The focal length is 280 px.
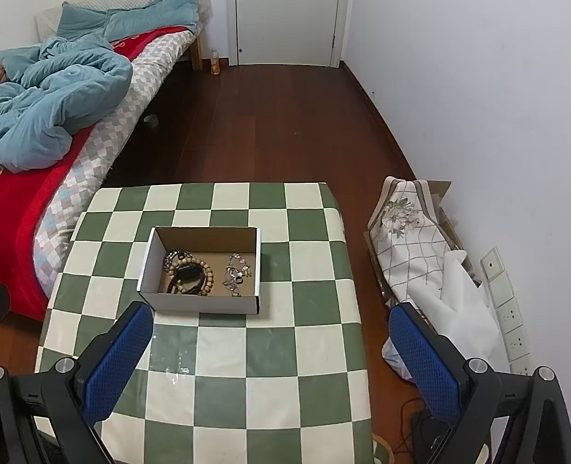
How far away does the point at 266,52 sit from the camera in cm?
201.8

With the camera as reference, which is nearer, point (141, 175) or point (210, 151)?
point (141, 175)

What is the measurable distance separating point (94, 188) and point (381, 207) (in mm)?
850

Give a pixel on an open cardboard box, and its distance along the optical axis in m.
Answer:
[199, 302], 0.393 m

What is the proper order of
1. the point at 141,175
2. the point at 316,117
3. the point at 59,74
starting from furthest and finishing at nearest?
the point at 316,117 → the point at 141,175 → the point at 59,74

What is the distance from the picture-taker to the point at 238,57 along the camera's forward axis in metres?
2.04

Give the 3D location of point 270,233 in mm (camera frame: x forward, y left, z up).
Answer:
(536, 28, -3)

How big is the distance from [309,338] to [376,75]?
165.7 centimetres

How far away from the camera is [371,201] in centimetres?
123.1

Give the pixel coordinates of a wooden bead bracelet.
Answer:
(192, 274)

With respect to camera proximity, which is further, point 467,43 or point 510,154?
point 467,43

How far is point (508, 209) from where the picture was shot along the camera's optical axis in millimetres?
648

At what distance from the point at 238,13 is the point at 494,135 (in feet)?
6.56

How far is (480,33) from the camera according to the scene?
1.955 ft

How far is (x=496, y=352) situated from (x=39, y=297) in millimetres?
1262

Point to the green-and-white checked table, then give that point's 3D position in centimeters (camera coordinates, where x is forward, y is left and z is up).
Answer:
(249, 371), at (38.3, 5.0, -20.7)

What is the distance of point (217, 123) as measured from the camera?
4.991ft

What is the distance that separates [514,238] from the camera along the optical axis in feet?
2.05

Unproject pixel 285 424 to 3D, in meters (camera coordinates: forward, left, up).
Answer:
(0.338, -0.004, -0.275)

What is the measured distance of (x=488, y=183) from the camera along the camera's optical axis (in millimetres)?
734
